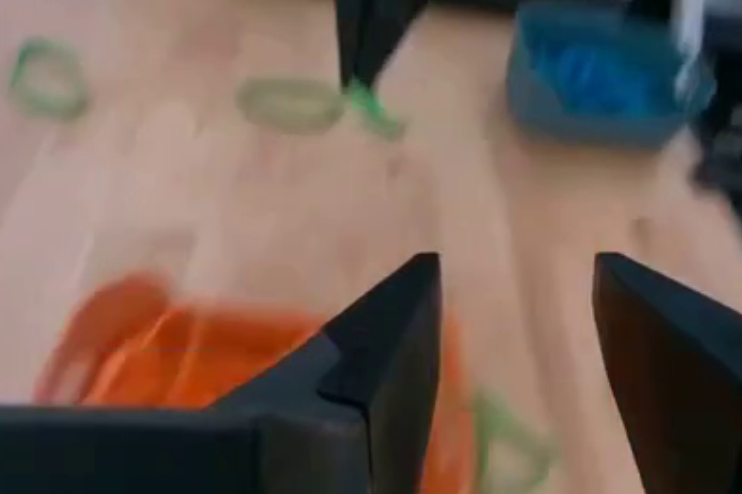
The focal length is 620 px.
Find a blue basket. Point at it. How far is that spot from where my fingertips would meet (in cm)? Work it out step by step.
Where the fingertips would meet: pixel (520, 291), depth: about 11.0 cm
Blue basket: pixel (561, 25), depth: about 50.6 cm
Forward = object depth - fingertip depth = 50.6 - 11.0 = 39.6 cm
Right of the fingertips: about 7.1 cm
Down from the fingertips: about -14.9 cm
Distance = sqrt(forward^2 + right^2 + down^2) = sqrt(39.6^2 + 7.1^2 + (-14.9)^2) = 42.9 cm
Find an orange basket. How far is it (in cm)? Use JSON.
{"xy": [152, 351], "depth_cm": 24.8}
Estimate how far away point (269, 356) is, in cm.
27.5
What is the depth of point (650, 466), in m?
0.08
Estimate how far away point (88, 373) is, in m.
0.23
